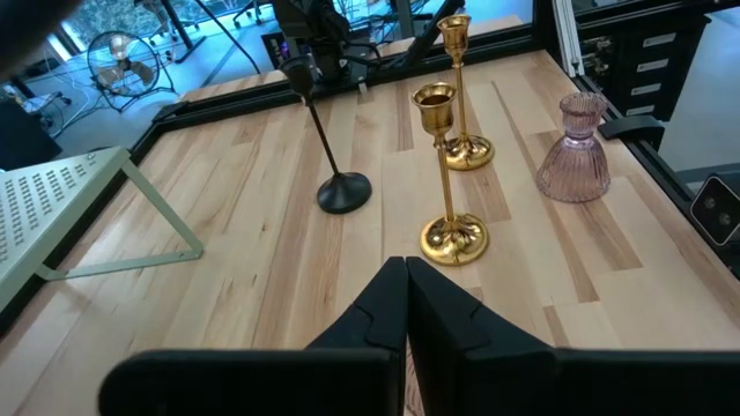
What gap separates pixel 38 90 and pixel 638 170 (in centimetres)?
590.0

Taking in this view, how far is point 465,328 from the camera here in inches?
2.56

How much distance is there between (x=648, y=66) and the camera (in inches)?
25.18

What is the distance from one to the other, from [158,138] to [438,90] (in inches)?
26.74

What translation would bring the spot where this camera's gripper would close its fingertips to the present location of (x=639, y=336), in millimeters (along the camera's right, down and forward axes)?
(188, 73, 165)

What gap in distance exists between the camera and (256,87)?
76.6 cm

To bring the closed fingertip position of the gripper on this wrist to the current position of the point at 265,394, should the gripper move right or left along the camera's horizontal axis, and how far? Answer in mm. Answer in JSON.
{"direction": "left", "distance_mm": 20}

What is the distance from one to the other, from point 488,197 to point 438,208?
0.184 feet

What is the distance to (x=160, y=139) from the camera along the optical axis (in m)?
0.749

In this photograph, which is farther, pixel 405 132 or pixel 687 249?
pixel 405 132

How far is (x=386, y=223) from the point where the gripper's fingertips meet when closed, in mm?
314

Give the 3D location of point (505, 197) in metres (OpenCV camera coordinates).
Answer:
(0.146, -0.017, 0.409)

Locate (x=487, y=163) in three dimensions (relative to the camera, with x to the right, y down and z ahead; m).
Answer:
(0.140, -0.060, 0.457)

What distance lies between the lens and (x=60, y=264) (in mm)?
520

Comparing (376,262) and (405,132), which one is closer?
(376,262)

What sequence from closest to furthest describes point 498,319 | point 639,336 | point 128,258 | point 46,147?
point 498,319
point 639,336
point 128,258
point 46,147

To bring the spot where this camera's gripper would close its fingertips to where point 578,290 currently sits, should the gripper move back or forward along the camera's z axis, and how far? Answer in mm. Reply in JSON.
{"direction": "forward", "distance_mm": 202}

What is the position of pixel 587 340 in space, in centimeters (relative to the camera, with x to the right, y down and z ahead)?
(16.3, 9.7, 28.1)

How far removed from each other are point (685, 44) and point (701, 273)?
0.520m

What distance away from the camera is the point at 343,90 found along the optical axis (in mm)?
691

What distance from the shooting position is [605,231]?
0.347m

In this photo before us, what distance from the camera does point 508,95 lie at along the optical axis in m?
0.558

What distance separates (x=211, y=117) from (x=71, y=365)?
504 millimetres

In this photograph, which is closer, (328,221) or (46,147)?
(328,221)

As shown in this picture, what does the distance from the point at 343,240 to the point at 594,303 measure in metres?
0.246

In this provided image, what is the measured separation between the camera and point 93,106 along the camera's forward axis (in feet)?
13.033

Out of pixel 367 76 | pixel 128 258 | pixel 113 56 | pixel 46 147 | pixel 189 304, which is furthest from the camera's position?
pixel 113 56
